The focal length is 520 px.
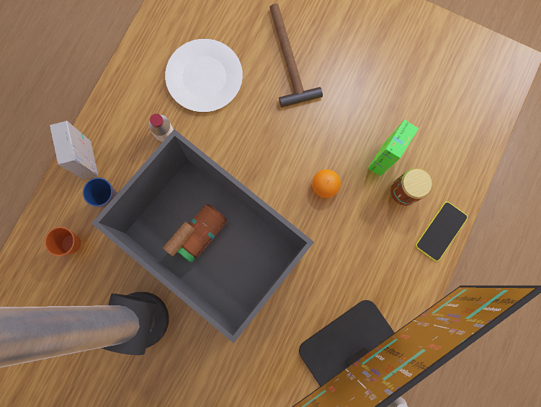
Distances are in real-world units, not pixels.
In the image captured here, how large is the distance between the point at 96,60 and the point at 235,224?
1.231 metres

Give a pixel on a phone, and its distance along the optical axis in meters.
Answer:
[441, 231], 1.293 meters

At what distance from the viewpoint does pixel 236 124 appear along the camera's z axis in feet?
4.370

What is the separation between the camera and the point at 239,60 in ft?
4.461

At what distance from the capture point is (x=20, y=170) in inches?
80.77

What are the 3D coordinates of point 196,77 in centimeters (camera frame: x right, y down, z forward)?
(-19.3, -32.7, 134.5)

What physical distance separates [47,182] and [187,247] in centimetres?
40.8

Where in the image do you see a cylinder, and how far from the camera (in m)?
(179, 239), 1.184 m

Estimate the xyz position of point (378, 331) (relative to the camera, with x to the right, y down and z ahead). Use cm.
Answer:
(26.0, 30.8, 124.9)

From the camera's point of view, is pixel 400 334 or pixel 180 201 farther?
pixel 180 201

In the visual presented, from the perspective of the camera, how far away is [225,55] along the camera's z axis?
134.9 cm

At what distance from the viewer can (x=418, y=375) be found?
31.63 inches

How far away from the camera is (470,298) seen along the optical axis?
3.317ft

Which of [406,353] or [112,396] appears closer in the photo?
[406,353]

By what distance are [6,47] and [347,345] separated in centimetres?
183.8

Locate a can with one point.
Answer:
[411,187]

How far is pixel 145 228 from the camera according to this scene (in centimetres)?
128.2

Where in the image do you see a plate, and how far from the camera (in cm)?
(203, 75), 134.7 cm

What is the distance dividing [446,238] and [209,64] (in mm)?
750

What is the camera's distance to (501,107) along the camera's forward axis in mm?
1356
